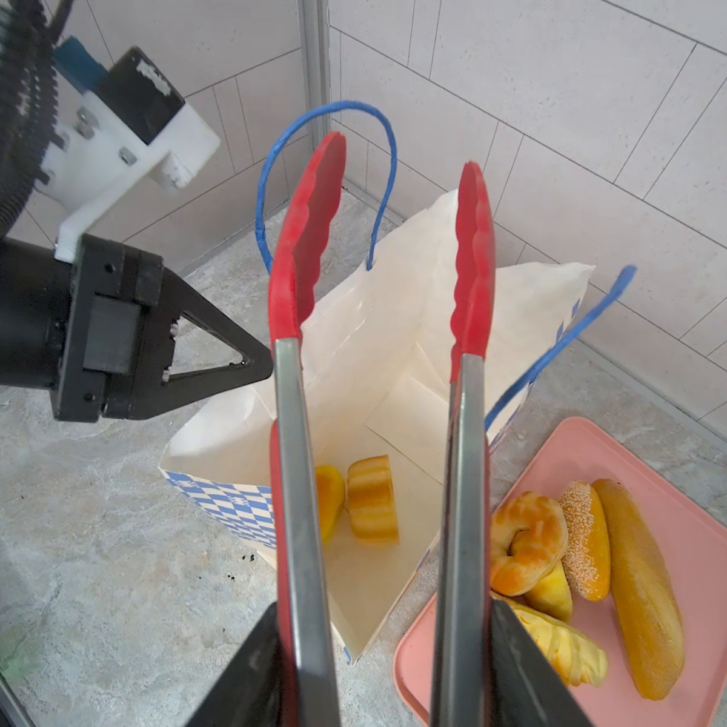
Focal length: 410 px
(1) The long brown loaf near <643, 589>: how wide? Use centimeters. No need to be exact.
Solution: 6 centimeters
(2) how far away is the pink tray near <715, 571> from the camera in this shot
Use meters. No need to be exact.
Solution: 0.47 meters
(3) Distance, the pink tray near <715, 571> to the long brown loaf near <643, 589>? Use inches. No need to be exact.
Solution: 6 inches
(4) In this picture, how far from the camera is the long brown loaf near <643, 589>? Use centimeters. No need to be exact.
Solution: 41 centimeters
